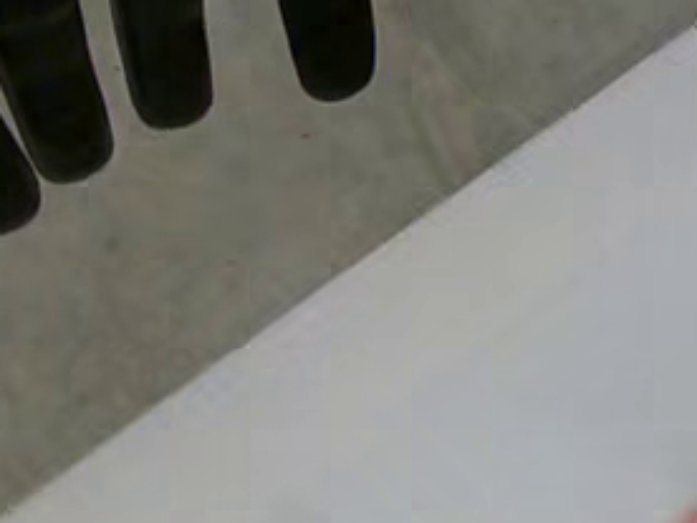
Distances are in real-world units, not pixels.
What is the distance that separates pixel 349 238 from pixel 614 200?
0.559ft

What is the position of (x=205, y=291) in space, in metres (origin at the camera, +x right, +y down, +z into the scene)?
(-0.086, 0.019, 0.601)

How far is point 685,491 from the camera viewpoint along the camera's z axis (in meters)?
0.332

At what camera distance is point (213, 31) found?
57.6 centimetres

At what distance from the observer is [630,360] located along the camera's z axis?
16.23 inches

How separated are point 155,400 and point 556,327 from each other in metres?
0.260

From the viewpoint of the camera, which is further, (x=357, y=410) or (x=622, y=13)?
(x=622, y=13)

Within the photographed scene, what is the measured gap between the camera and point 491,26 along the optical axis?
64.7 centimetres

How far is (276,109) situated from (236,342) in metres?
0.141

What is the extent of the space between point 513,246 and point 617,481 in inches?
8.55

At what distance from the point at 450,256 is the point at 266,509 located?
0.204 m

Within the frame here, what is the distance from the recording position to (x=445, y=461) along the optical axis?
412mm

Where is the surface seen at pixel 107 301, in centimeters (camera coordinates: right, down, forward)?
(-14.0, 2.4, 57.7)

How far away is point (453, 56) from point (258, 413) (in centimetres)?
26.2

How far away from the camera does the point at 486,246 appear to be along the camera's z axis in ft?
1.864

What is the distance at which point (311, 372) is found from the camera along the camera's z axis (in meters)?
0.538

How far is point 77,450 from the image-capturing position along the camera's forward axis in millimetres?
584

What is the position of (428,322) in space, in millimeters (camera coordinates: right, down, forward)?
(42, 33, 524)

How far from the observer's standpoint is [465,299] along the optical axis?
20.71 inches
